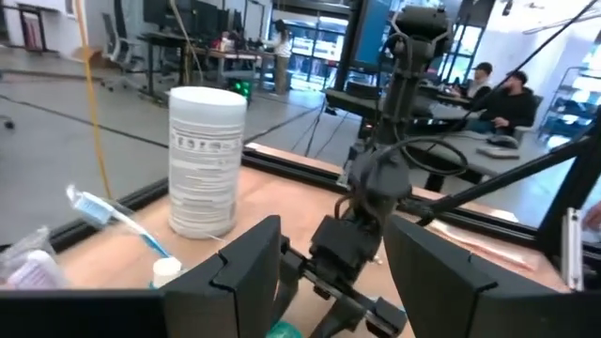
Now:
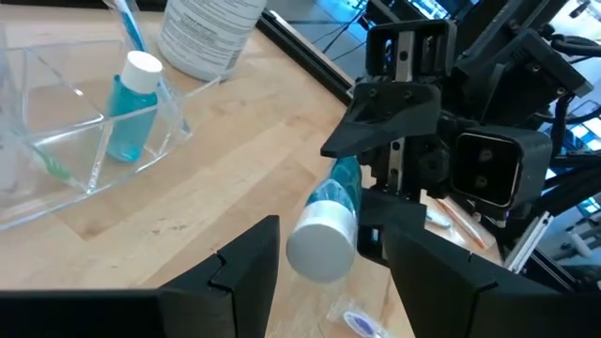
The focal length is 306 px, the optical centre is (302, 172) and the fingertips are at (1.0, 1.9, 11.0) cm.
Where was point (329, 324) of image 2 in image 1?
out of view
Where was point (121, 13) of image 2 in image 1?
[141, 235]
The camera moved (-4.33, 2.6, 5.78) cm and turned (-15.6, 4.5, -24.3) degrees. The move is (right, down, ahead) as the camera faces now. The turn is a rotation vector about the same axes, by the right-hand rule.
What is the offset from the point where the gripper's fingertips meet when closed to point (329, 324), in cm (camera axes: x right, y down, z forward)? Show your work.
In image 1: out of view, so can't triangulate
Depth ≈ 26.6 cm
Right of the camera ≈ 2.3 cm
Down from the camera ≈ 13.4 cm
Offset = (right, down, depth) - fingertips = (2.3, 13.4, 26.6) - (1.0, 1.9, 11.0) = (1.3, 11.5, 15.6) cm
Would the fingertips close on that exact spot? no
